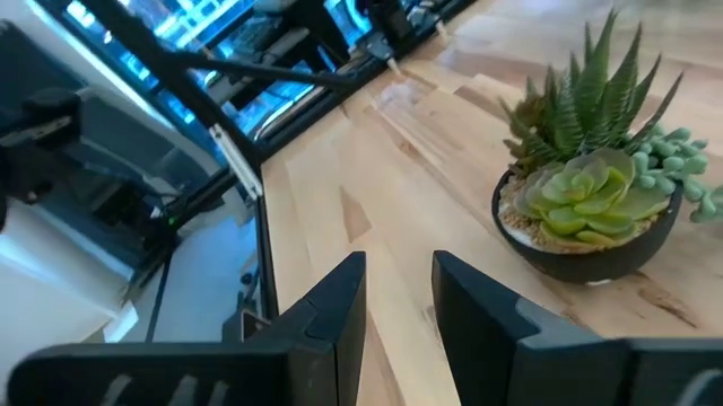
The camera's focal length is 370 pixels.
Tell me if the plant seen at 585,202 is wider than 4 centimeters.
Answer: Yes
distance from camera to the plant seen at 585,202? Roughly is fine.
Answer: Roughly 20 centimeters
